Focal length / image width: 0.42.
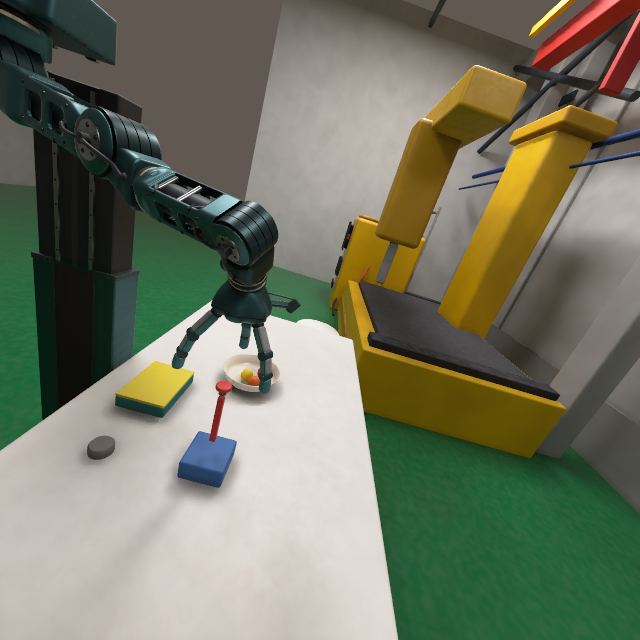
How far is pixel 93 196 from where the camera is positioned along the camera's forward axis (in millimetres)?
730

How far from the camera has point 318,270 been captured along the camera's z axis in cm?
622.1

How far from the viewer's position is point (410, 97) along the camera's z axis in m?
5.080

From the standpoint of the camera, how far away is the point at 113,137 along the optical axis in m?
0.391

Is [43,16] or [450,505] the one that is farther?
[450,505]

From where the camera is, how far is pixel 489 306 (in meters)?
3.266

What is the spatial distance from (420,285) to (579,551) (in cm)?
503.5

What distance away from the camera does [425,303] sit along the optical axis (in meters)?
4.215

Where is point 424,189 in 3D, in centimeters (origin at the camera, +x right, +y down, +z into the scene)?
(98.5, -123.0, 270.0)

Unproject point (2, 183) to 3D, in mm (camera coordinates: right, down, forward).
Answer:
(-6426, -2763, 5797)

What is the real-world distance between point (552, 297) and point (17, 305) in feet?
18.150

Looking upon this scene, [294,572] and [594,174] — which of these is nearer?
[294,572]

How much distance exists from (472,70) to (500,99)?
10.62 inches

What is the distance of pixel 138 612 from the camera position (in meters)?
0.435

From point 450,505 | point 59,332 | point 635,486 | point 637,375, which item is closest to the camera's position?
point 59,332

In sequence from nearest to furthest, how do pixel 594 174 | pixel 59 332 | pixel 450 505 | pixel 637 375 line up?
pixel 59 332
pixel 450 505
pixel 637 375
pixel 594 174

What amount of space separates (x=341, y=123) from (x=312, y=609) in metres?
6.308

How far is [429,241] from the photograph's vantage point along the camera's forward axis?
5910mm

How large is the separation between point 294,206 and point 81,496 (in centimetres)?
586.7

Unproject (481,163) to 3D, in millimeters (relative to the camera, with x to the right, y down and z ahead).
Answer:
(3035, -2942, 5384)

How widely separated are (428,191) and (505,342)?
2.701m

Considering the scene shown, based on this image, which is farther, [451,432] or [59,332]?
[451,432]

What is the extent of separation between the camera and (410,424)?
2.366 m
